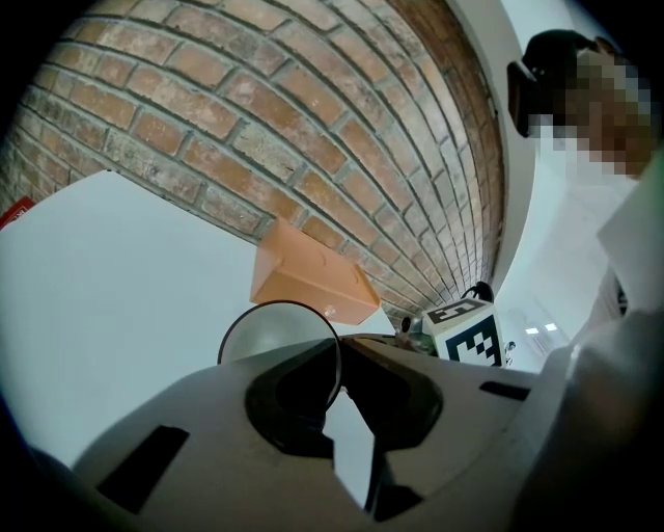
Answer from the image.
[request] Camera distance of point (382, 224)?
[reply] About 35.8 centimetres
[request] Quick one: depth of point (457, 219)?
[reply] About 43.3 centimetres
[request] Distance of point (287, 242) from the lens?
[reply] About 24.0 centimetres
